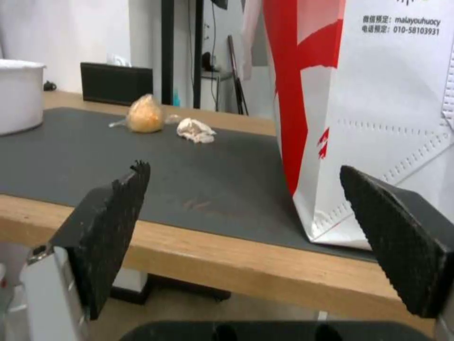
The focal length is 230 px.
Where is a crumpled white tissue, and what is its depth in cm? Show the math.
Position in the image: (195, 131)
Edge pixels: (178, 124), (213, 139)
Apparent size = √((213 - 178)² + (139 - 124)²) = 38 px
Actual size ≈ 8.4 cm
Depth = focal length · actual size / apparent size = 230 · 8.4 / 38 = 50.8 cm
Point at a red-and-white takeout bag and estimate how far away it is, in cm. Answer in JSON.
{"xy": [378, 118], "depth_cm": 20.9}
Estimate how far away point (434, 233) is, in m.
0.074
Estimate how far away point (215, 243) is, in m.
0.239
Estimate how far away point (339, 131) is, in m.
0.218
